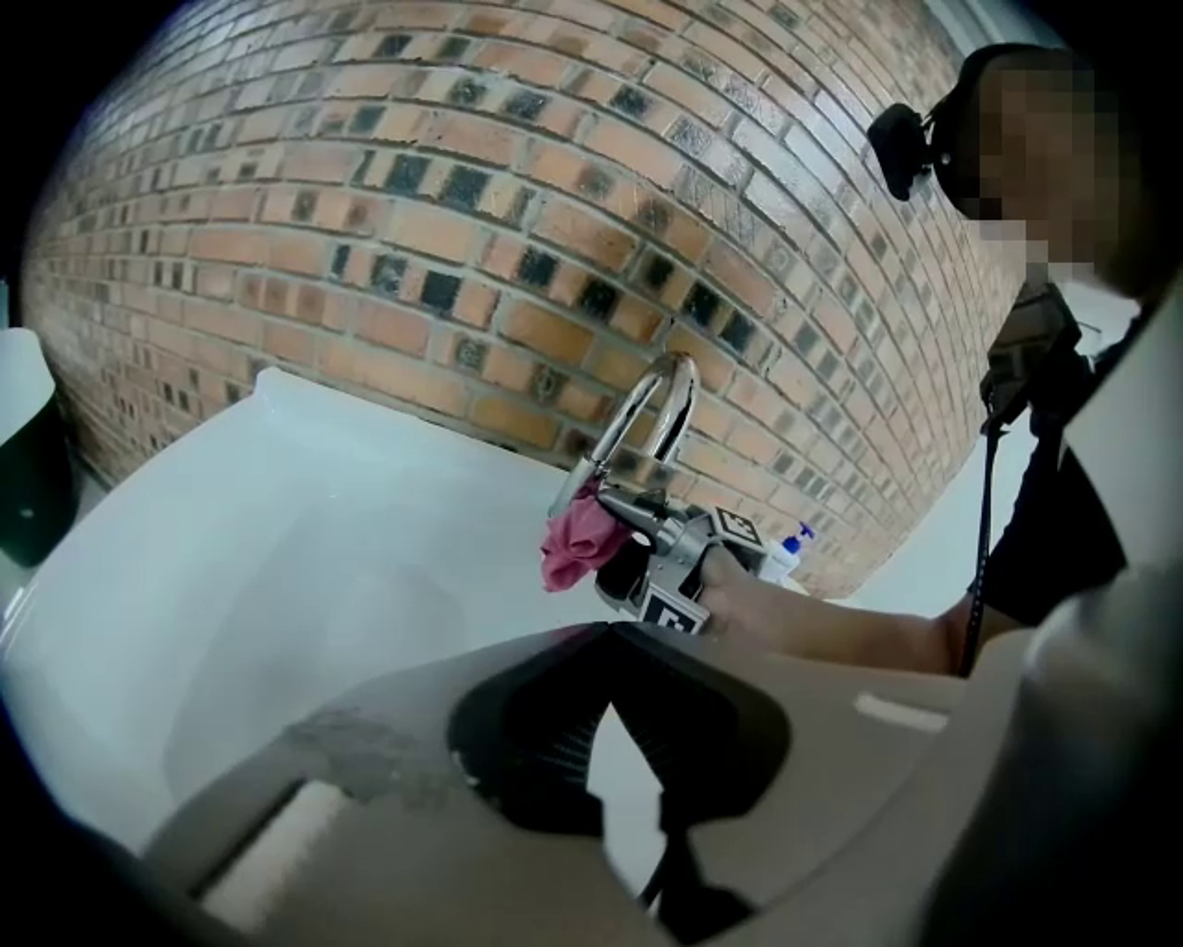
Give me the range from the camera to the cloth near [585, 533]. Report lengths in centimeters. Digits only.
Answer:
28.3
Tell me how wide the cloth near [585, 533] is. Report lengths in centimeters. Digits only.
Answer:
9.6
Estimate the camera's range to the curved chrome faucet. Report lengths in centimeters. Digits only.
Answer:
21.5
